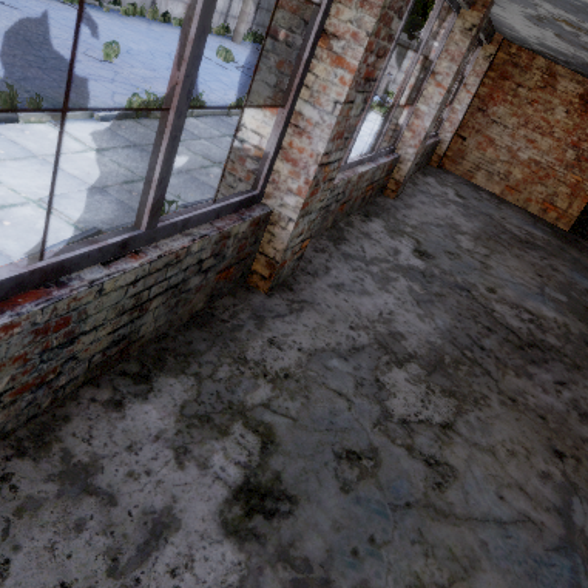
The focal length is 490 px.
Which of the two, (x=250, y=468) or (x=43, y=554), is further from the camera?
(x=250, y=468)

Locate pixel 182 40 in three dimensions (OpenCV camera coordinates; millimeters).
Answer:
(-478, -1122, 2234)

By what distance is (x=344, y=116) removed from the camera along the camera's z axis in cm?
354

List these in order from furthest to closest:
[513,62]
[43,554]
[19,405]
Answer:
[513,62], [19,405], [43,554]

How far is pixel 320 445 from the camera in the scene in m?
2.97

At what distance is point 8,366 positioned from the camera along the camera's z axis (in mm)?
2157

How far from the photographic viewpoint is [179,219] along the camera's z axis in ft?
9.68

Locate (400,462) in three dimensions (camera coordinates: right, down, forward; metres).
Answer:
(0.68, 1.05, 3.06)

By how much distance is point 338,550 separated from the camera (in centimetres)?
244

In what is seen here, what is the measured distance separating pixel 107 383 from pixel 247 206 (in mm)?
1560

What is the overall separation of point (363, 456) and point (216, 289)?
5.16 feet

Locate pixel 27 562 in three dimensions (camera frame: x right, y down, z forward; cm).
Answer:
(-97, 100, 202)

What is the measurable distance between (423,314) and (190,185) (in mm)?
5144

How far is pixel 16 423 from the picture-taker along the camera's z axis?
95.3 inches

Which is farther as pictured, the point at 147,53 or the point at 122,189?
the point at 147,53

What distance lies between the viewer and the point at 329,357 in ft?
12.2

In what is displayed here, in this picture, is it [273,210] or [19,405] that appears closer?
[19,405]

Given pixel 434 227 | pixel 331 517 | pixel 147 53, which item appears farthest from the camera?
pixel 147 53

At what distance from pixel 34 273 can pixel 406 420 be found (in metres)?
2.42

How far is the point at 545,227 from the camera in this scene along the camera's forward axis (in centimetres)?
1079

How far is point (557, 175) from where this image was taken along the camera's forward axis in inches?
438

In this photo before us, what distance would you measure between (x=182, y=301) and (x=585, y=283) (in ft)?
24.8

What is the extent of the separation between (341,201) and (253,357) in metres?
2.85
